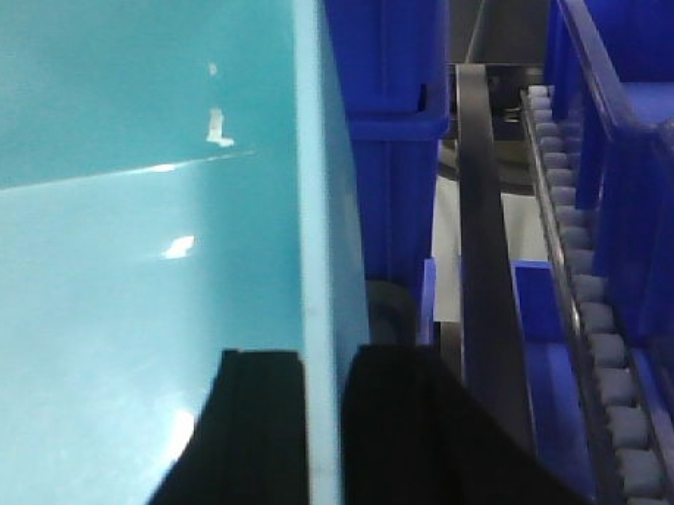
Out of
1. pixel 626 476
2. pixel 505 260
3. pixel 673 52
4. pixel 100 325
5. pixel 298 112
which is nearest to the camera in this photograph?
pixel 298 112

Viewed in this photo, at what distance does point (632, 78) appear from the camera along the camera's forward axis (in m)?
0.870

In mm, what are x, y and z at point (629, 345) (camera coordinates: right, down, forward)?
(219, 69, 565)

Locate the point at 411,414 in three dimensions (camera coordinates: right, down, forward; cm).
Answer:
(1.0, 2.1, 9.9)

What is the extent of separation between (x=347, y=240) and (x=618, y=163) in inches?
16.29

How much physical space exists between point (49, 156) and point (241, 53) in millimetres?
72

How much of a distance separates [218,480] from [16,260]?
17.1cm

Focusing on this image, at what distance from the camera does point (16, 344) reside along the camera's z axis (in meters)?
0.223

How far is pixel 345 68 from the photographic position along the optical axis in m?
0.490

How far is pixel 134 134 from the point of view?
240 mm

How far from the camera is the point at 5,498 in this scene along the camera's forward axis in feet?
0.690

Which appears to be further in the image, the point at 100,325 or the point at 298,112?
the point at 100,325

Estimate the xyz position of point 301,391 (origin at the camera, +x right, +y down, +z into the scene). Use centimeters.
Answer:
(-0.5, 1.9, 10.1)

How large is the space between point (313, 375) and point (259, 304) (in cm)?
12.5

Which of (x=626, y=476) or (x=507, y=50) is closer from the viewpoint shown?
(x=626, y=476)

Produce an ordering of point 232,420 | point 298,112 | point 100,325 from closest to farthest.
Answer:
point 232,420 < point 298,112 < point 100,325

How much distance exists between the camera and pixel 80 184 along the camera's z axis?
9.58 inches

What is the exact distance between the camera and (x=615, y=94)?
21.28 inches

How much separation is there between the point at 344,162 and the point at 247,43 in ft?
0.261

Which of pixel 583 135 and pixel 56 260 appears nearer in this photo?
pixel 56 260

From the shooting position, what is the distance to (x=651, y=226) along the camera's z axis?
511mm

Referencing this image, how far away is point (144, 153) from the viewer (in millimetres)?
244

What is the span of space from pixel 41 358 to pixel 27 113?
7.7 centimetres
